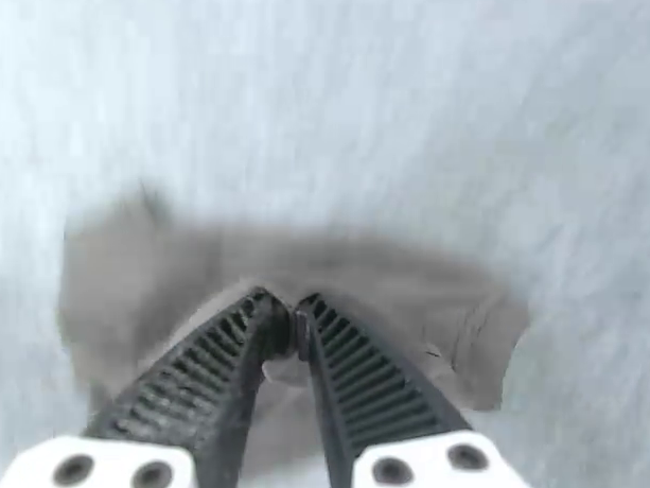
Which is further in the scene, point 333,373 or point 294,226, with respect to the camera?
point 294,226

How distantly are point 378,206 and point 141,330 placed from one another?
6.50 inches

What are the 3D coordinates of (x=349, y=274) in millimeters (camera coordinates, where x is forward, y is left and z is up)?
(290, -15, -18)

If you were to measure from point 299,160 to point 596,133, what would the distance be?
177 millimetres

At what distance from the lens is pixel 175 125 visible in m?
0.308

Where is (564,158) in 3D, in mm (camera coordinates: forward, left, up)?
(288, -142, 51)

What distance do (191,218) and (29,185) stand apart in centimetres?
11.3

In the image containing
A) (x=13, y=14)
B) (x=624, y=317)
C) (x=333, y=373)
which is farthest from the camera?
(x=13, y=14)

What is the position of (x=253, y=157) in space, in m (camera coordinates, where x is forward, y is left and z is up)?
(0.303, 0.045, 0.055)

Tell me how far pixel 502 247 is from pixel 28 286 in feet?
0.990

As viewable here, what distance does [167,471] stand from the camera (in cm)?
7.3

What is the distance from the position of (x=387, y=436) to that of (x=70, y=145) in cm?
30.6

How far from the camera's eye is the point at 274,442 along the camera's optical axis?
0.286 m

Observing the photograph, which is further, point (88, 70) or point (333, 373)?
point (88, 70)

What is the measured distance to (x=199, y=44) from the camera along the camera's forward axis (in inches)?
12.13

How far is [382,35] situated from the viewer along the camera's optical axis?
298mm

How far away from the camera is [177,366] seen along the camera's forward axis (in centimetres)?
9.8

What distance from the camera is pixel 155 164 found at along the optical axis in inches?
12.14

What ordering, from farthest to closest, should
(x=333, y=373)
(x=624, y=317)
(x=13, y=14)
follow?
1. (x=13, y=14)
2. (x=624, y=317)
3. (x=333, y=373)

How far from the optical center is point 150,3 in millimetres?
312

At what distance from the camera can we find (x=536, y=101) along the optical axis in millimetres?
290

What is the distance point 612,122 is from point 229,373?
28.4 centimetres
